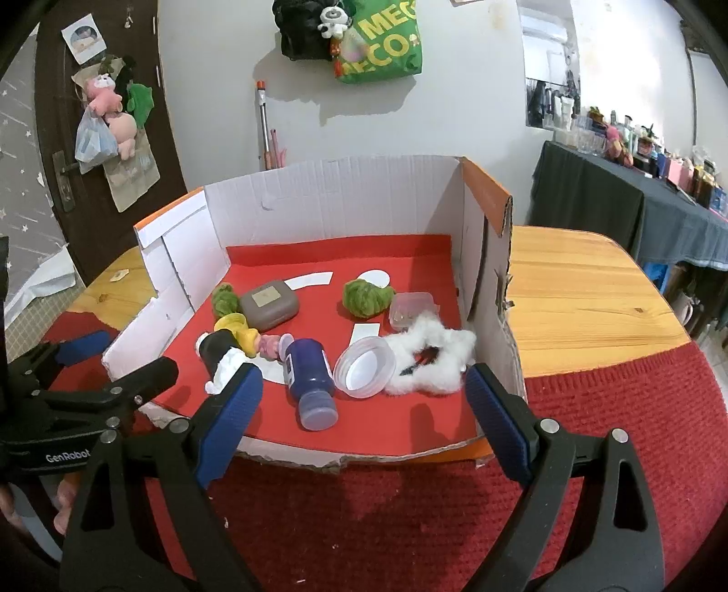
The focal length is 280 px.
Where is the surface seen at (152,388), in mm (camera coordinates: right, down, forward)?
(-109, 51, 109)

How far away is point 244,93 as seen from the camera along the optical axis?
971mm

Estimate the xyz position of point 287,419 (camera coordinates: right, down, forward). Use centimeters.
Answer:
(-4.5, 7.8, 15.4)

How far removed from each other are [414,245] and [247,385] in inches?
8.49

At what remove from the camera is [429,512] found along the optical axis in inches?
4.14

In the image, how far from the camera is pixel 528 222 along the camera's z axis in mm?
1172

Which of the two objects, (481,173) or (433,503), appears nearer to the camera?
(433,503)

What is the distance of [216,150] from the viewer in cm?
116.5

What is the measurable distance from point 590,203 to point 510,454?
96.2 cm

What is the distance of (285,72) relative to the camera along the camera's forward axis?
0.903 meters

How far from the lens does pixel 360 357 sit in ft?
0.573

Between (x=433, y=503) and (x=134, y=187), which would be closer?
(x=433, y=503)

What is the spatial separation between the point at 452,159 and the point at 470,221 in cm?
5.8

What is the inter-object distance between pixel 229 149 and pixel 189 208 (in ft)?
3.934

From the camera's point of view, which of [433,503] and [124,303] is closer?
[433,503]

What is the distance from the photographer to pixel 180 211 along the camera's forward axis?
0.757 feet

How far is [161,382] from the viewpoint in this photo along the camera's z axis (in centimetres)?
11.8

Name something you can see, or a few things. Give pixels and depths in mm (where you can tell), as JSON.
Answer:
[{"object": "red mat", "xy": [614, 410]}, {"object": "purple bottle", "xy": [312, 378], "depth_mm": 151}, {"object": "small clear tub", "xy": [410, 310]}, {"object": "white fluffy star", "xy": [432, 355], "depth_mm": 169}, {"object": "wooden table", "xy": [583, 292], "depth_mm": 223}, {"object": "clear lid", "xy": [364, 367]}]
